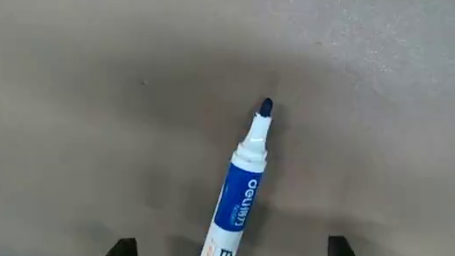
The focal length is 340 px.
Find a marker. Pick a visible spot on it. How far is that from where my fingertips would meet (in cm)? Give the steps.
Where the fingertips would meet: at (235, 240), depth: about 15.6 cm
Marker: at (227, 229), depth: about 14.5 cm
Forward = object depth - fingertip depth = 14.5 - 15.6 = -1.1 cm
Right of the fingertips: about -0.3 cm
Down from the fingertips: about -0.8 cm
Distance = sqrt(forward^2 + right^2 + down^2) = sqrt((-1.1)^2 + (-0.3)^2 + (-0.8)^2) = 1.4 cm
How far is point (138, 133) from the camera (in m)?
0.154
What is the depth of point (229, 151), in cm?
15.1
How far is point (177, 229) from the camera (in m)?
0.160
